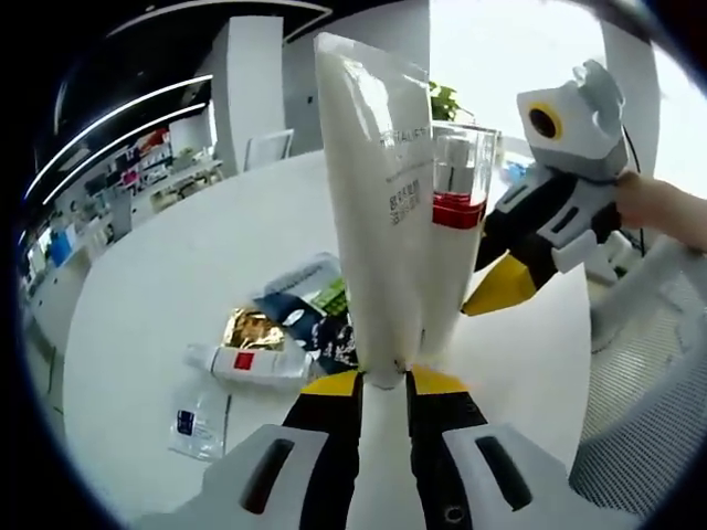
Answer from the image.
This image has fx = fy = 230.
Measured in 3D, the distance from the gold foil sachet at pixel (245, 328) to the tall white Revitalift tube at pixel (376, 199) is 20.3 cm.
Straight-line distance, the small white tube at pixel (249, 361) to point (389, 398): 10.7 cm.
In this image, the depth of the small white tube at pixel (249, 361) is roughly 14.4 cm.
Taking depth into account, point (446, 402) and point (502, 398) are 10.9 cm apart.
